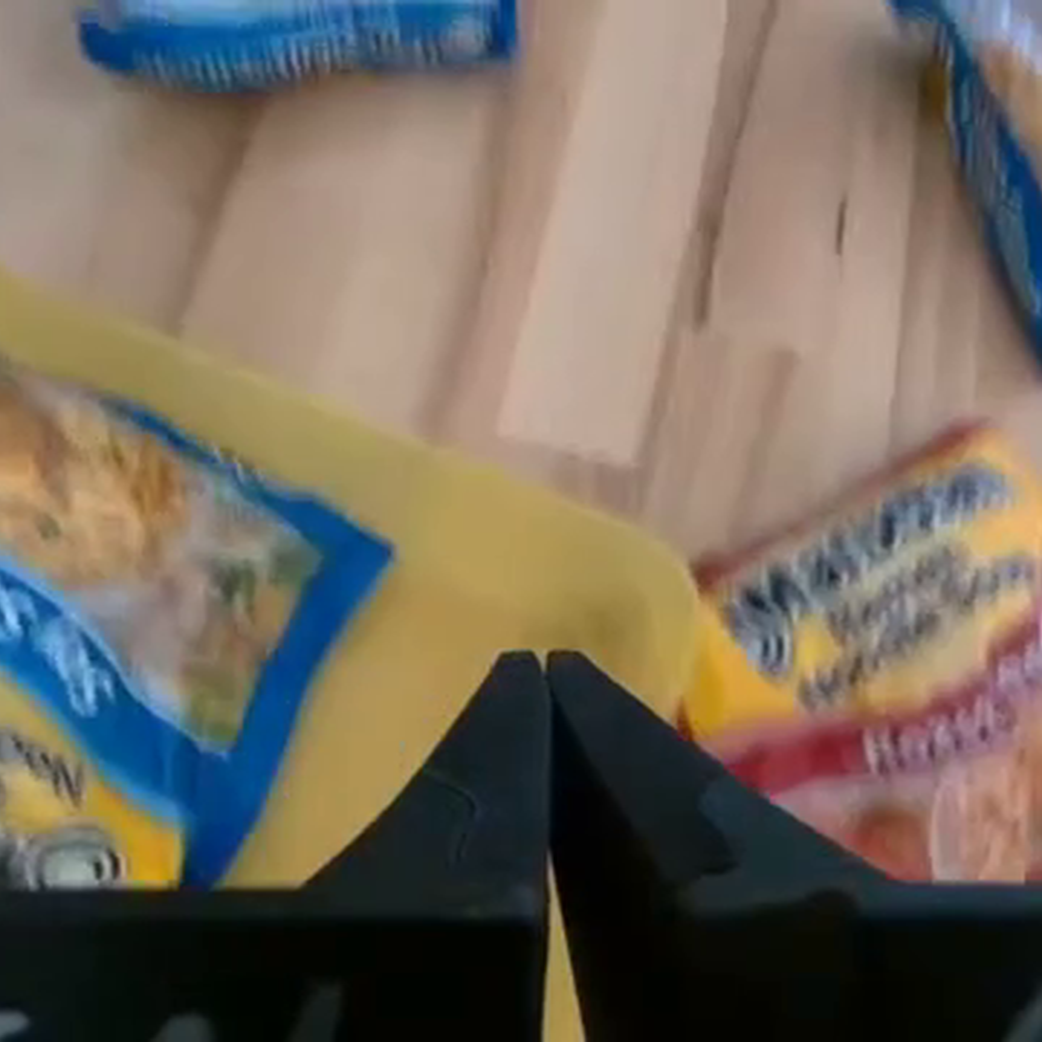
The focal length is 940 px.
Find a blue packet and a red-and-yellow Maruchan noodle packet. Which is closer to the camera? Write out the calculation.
Blue packet: pixel (209, 44), depth ≈ 27.1 cm
Red-and-yellow Maruchan noodle packet: pixel (953, 710), depth ≈ 23.5 cm
Comparison: 23.5 < 27.1
Closer to the camera: red-and-yellow Maruchan noodle packet
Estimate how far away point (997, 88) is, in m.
0.295
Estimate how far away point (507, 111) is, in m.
0.311
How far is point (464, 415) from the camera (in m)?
0.274
